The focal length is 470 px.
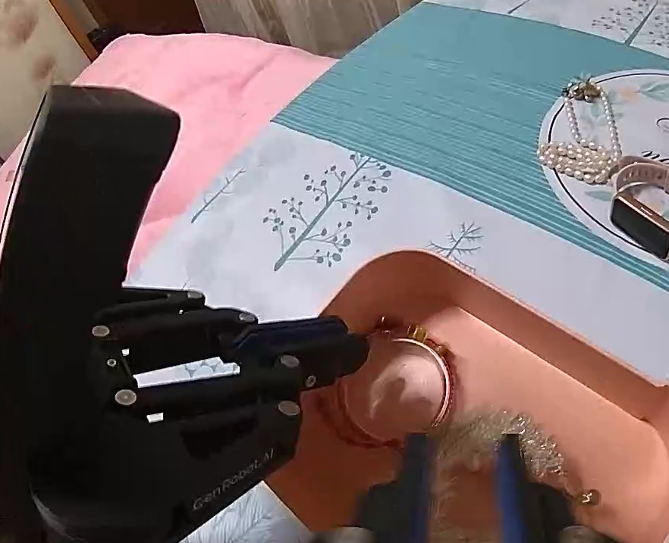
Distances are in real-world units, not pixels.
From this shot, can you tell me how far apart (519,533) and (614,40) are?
426mm

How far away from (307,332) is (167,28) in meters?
3.458

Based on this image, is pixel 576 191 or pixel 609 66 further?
pixel 609 66

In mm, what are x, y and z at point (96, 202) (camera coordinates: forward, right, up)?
(81, -46, 14)

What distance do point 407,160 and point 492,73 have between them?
121 mm

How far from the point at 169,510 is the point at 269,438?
0.132 feet

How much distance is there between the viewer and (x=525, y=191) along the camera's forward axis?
0.272 metres

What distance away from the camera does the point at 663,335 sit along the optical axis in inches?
7.43

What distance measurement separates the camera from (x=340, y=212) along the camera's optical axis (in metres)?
0.322

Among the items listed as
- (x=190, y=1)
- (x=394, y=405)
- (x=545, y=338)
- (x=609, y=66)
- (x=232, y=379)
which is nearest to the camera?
(x=232, y=379)

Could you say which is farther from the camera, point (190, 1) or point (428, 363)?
point (190, 1)

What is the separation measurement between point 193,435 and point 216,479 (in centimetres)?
1.5

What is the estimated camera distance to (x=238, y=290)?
322 millimetres

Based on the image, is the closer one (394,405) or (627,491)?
(627,491)

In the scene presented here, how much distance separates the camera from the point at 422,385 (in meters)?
0.227

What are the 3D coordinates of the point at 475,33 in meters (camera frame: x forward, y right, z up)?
(0.400, 0.121, 0.238)

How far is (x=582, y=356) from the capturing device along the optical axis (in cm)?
17.1

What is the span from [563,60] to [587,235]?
0.194 m

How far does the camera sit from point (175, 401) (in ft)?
0.423

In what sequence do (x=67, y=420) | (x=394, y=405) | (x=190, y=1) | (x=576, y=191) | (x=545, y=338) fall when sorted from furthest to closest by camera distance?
(x=190, y=1) → (x=576, y=191) → (x=394, y=405) → (x=545, y=338) → (x=67, y=420)

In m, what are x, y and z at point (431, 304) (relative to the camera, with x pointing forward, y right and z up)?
(0.247, 0.052, -0.018)

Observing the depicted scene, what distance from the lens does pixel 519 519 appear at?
7.7cm

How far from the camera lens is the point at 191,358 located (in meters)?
0.181
